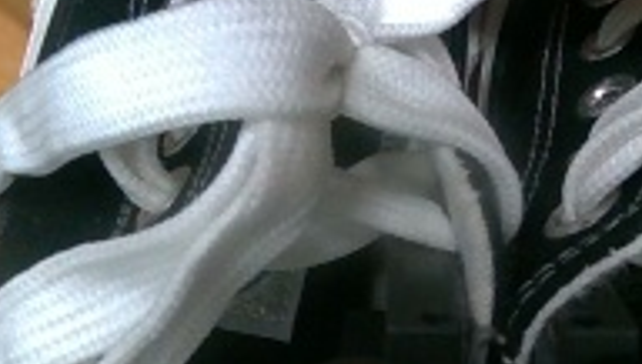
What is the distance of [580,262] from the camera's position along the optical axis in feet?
0.28

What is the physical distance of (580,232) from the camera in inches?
3.55

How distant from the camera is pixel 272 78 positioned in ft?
0.27

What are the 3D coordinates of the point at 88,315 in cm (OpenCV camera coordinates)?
(-2.6, 1.5, 8.6)

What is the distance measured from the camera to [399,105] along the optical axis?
0.282 feet

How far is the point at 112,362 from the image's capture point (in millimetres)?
85

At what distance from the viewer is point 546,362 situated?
0.08m

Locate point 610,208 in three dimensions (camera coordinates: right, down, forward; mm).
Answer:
(37, 3, 90)

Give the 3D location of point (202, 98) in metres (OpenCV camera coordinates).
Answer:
(-0.013, -0.009, 0.082)

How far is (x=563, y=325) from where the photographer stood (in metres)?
0.08

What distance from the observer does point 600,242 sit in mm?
87

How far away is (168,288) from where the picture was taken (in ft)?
0.28
